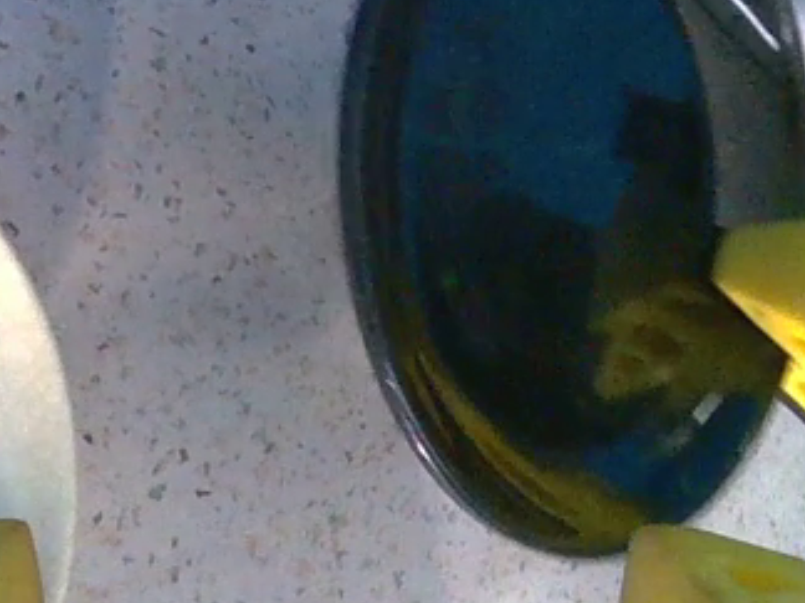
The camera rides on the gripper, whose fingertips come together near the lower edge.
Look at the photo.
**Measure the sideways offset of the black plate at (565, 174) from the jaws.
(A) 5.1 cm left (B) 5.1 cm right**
(B) 5.1 cm right

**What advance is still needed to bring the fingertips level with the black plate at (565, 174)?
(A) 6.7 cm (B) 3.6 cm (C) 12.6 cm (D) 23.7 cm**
(C) 12.6 cm

